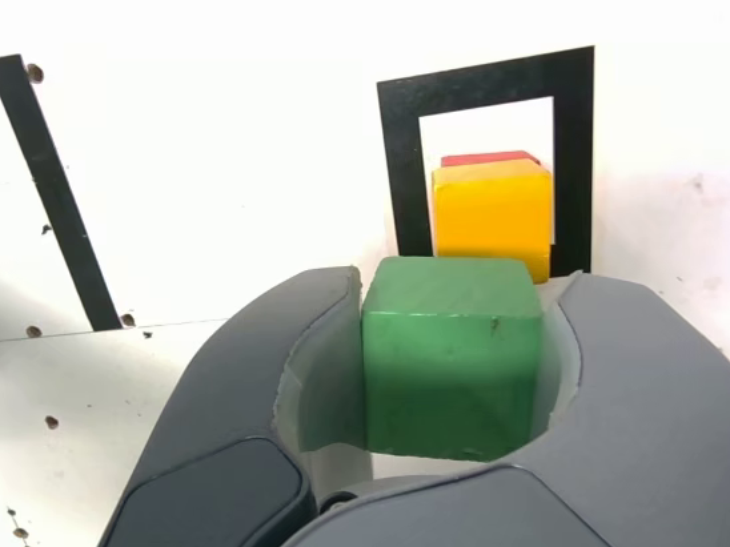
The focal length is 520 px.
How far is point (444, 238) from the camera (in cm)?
17.9
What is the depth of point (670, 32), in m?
0.22
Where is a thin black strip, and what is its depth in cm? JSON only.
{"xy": [17, 96], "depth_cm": 26.1}
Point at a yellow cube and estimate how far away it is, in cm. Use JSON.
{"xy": [490, 206], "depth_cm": 17.3}
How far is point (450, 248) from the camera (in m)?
0.18
